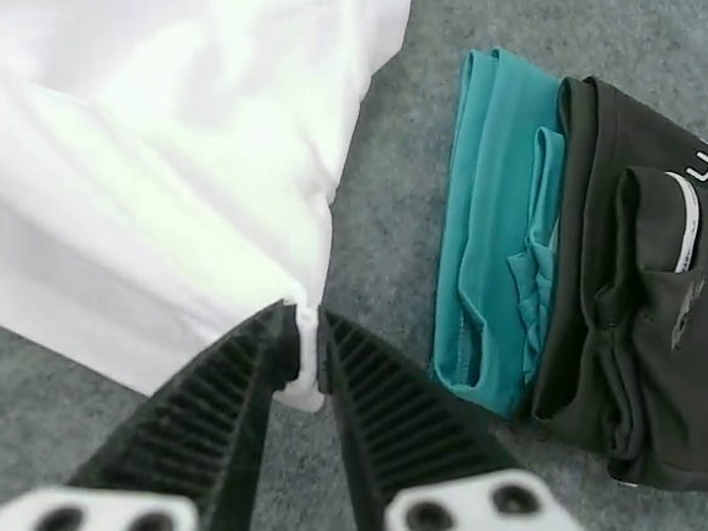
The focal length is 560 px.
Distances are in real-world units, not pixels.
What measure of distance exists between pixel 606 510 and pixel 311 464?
5.29 inches

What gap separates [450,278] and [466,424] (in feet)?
0.391

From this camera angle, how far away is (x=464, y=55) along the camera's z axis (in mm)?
238

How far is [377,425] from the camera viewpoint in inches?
3.75

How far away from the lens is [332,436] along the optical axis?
19.3 cm

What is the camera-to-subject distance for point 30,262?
152mm

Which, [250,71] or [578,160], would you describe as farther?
[578,160]

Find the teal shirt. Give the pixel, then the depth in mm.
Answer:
[498, 218], 225 mm

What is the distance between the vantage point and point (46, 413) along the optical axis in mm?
158

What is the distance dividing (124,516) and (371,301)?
13.9 centimetres

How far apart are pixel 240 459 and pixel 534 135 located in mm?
198

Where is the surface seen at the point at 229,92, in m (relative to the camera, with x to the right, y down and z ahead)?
(-0.041, -0.056, 0.179)

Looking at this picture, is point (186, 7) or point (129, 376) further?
point (186, 7)

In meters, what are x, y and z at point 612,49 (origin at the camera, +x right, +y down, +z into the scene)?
(0.128, -0.107, 0.277)

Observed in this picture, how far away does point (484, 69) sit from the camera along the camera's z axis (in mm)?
230

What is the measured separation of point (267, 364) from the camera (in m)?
0.109

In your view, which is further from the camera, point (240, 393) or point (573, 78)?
point (573, 78)

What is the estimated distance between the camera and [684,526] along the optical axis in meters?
0.256
